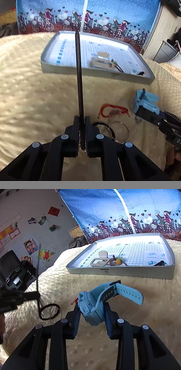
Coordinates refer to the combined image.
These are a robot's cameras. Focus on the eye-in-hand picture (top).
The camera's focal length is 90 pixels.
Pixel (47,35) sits 333 mm from the camera.
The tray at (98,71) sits 219 mm from the camera.
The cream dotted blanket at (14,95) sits 133 mm from the camera.
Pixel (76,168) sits 101 mm from the camera.
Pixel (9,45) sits 260 mm from the camera.
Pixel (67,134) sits 83 mm from the camera.
